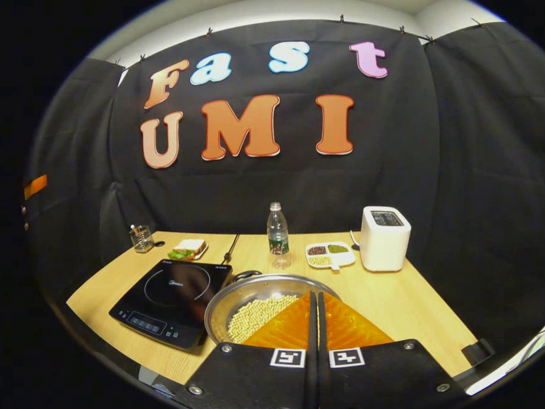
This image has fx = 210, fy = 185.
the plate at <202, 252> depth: 68.7 centimeters.
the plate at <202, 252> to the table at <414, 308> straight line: 68.4 centimeters.
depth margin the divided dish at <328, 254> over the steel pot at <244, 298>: 19.7 centimeters.
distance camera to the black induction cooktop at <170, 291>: 40.1 centimeters.
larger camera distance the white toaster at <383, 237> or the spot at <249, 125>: The spot at <249, 125>.
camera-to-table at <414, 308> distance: 30.5 centimeters.
